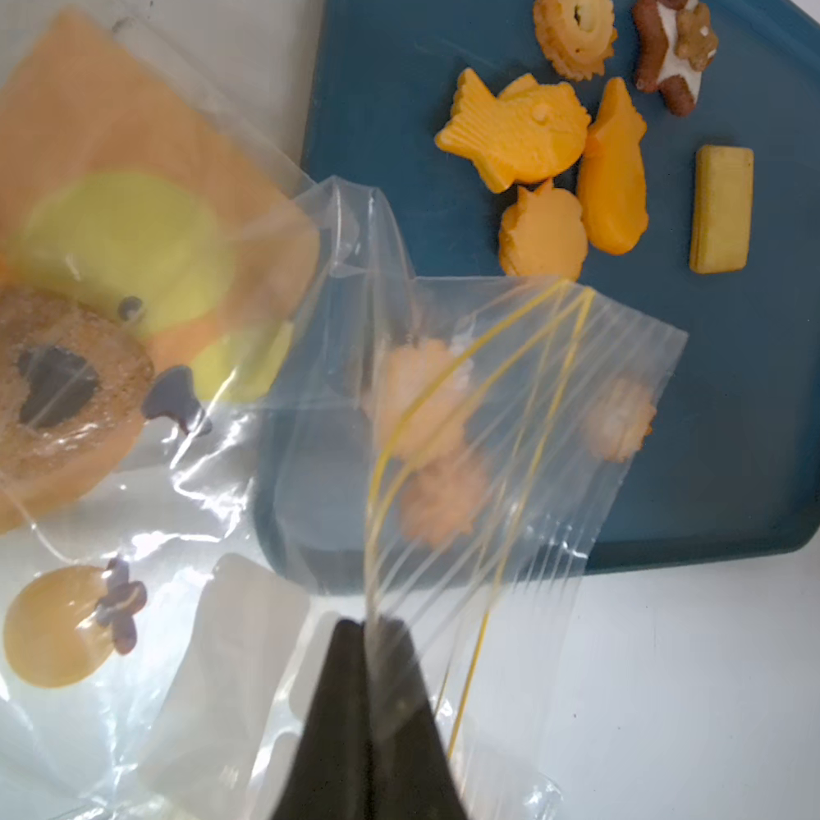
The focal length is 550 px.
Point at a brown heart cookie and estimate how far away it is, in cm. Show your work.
Location: (48, 373)
Endpoints: (42, 290), (44, 472)
Size in pixels = sqrt((44 - 42)**2 + (472 - 290)**2) = 182 px
Real size ~ 4.6 cm
Distance = focal length * real size / size in pixels = 550 * 4.6 / 182 = 13.9 cm
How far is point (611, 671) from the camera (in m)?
0.287
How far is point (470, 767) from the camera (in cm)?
24.9
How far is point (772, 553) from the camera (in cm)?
33.0
